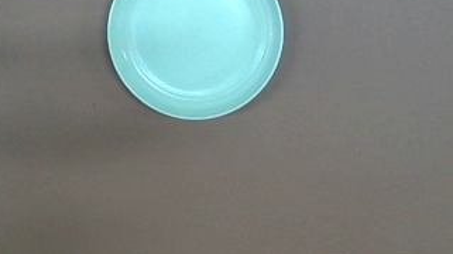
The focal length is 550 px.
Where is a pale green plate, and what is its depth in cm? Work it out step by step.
Position in the image: (195, 16)
Opposite edges: (107, 32), (282, 32)
Span in the image = 282 − 107 = 175 px
True span ≈ 19.9 cm
Distance = focal length × true span ÷ span in the image = 550 × 19.9 ÷ 175 = 62.5 cm
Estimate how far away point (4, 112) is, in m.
0.660
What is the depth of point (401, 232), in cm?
69.0
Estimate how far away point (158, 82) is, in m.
0.642
